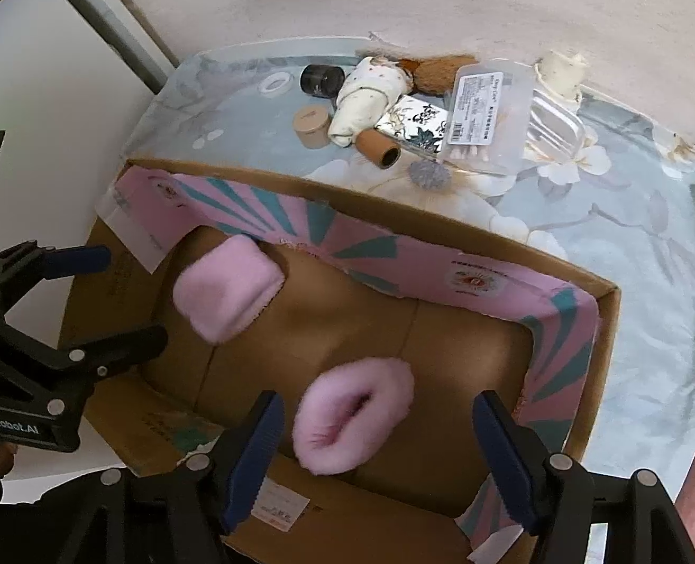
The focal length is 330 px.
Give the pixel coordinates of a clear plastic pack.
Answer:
(488,110)

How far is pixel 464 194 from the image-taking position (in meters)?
0.223

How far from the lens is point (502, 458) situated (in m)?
0.075

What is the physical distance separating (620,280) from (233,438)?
10.57 inches

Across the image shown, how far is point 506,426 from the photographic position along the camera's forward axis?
8.0 centimetres

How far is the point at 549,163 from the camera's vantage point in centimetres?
21.8

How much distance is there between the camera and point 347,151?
0.254m

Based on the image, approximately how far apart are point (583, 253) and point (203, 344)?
309 millimetres

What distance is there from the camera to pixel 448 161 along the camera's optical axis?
23.0 cm

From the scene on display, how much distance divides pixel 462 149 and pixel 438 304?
4.86 inches

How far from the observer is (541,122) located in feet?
0.696

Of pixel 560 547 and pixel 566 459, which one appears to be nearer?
pixel 560 547

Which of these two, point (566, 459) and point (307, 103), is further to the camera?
point (307, 103)

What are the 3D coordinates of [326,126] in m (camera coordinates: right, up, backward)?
(-0.020, 0.133, -0.255)

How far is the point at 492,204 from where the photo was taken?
21.7cm

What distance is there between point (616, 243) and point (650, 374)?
110mm

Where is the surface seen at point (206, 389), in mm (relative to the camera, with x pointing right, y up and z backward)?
(-117, -85, -237)

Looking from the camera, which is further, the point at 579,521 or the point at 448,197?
the point at 448,197

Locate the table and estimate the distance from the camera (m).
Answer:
[641, 248], 0.183 m
